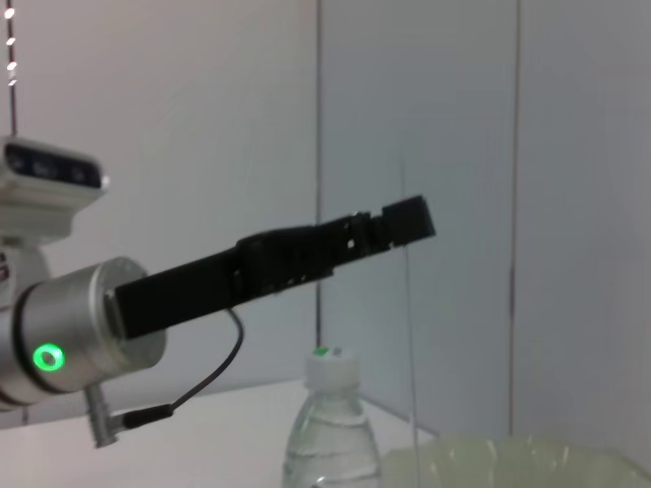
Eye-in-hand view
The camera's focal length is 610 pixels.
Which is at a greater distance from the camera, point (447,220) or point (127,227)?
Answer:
point (127,227)
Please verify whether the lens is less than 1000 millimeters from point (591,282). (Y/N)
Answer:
Y
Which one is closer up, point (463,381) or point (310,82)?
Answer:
point (463,381)
